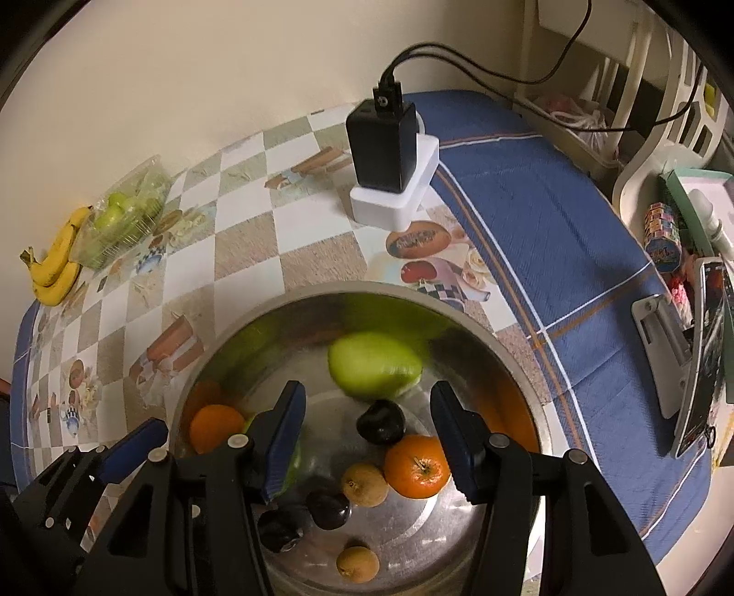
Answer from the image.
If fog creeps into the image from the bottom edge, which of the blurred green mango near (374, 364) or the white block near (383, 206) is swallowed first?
the blurred green mango
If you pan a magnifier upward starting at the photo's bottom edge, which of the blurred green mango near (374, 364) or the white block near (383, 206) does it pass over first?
the blurred green mango
